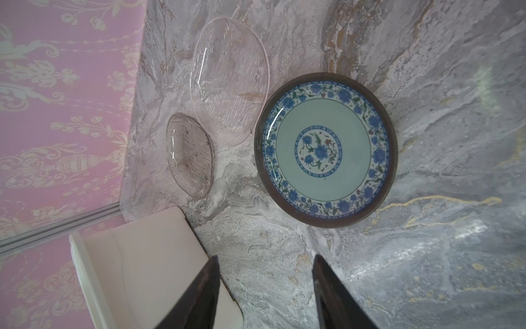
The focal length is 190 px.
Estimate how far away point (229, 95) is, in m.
0.272
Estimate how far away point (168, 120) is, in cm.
39.0
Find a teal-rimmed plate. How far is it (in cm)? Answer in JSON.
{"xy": [326, 146], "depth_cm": 19.8}
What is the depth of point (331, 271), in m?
0.077
